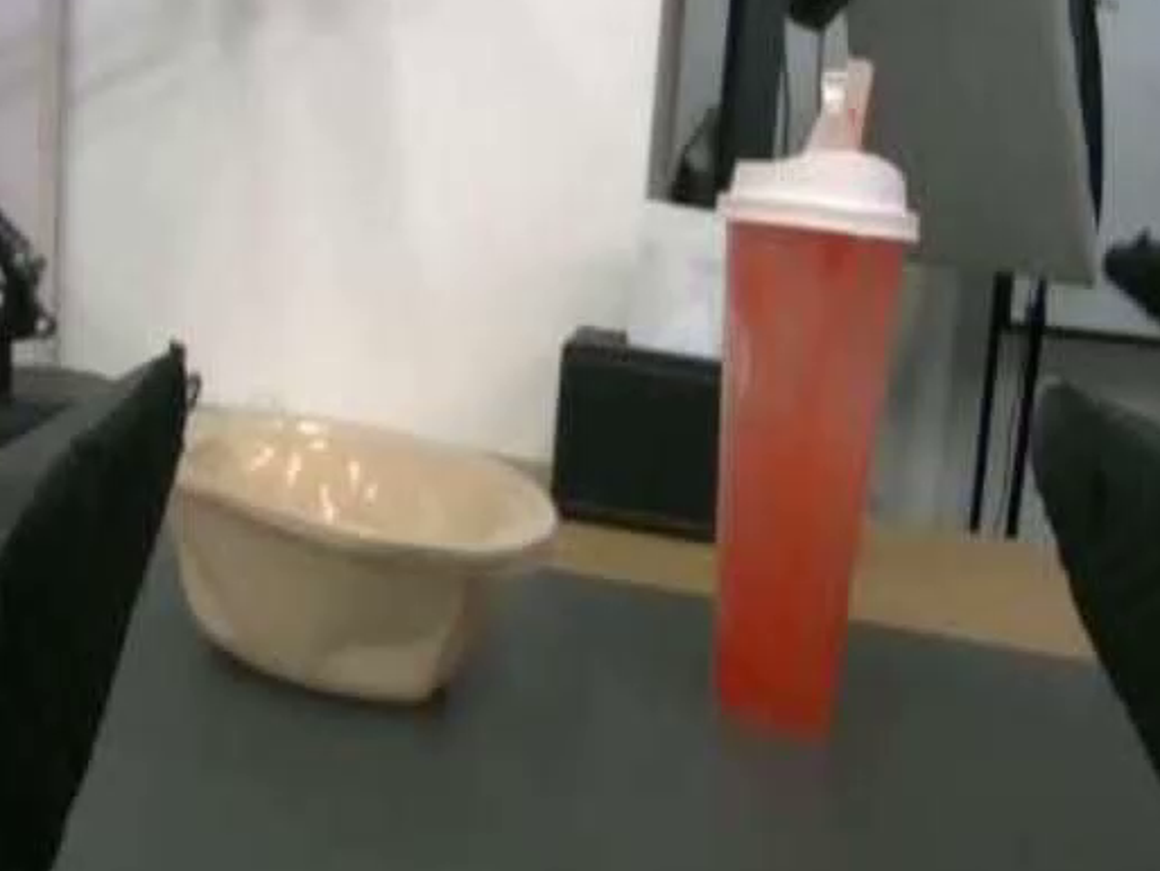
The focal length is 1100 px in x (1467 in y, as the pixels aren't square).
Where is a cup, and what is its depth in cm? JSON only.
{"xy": [819, 227], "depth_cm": 44.5}
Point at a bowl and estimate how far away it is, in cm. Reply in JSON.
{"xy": [344, 548], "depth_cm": 43.0}
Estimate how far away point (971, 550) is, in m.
0.816
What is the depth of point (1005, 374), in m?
2.699
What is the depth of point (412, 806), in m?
0.405
